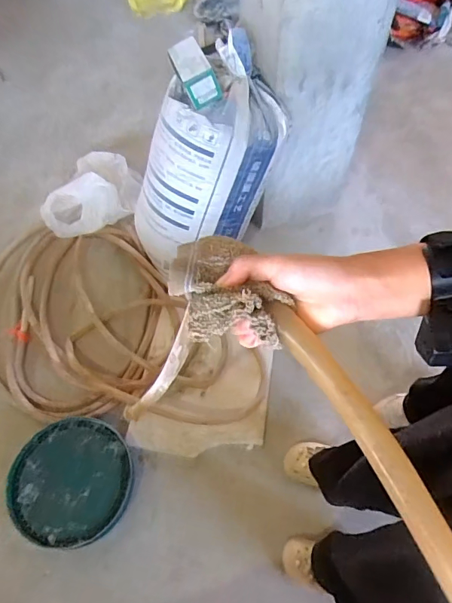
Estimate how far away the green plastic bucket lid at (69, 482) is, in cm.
110.7
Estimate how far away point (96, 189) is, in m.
1.498
